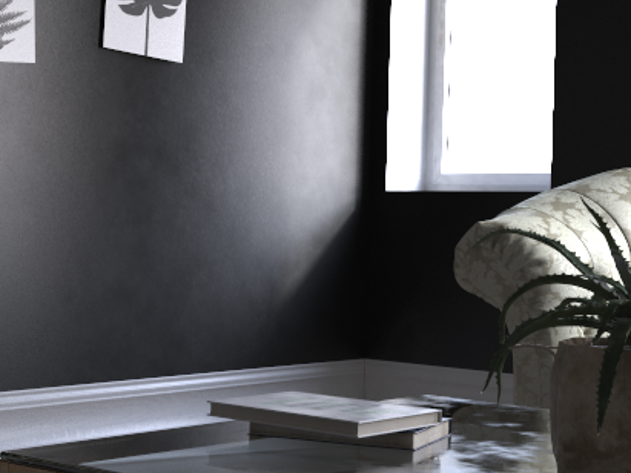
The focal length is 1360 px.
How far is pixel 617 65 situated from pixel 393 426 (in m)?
3.59

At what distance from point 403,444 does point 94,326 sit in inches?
115

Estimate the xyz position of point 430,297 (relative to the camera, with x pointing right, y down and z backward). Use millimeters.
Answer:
(499, 263, -5907)

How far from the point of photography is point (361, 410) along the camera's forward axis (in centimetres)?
212

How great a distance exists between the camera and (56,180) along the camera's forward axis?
4712 millimetres

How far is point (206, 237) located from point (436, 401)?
2710mm

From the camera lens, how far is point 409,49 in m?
6.17

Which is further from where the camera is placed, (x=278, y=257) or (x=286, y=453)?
(x=278, y=257)

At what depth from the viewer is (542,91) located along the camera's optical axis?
5.96m

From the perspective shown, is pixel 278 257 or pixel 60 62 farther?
pixel 278 257

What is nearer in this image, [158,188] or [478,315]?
[158,188]

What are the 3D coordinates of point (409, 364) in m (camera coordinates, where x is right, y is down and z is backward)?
(0.41, 0.56, -5.96)

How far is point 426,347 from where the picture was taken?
592 centimetres

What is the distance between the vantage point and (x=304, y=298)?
228 inches

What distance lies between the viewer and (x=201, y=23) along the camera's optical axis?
207 inches

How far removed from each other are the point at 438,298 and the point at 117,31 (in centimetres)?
188

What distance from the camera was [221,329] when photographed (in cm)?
539

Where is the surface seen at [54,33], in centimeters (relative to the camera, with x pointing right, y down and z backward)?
(-90, -70, -469)

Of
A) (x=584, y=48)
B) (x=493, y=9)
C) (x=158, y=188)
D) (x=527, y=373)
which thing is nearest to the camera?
(x=527, y=373)

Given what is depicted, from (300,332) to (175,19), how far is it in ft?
4.78

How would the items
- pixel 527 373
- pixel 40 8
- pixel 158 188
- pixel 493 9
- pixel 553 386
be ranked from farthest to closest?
1. pixel 493 9
2. pixel 158 188
3. pixel 40 8
4. pixel 527 373
5. pixel 553 386

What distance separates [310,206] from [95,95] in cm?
128

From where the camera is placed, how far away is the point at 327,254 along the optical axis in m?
5.90
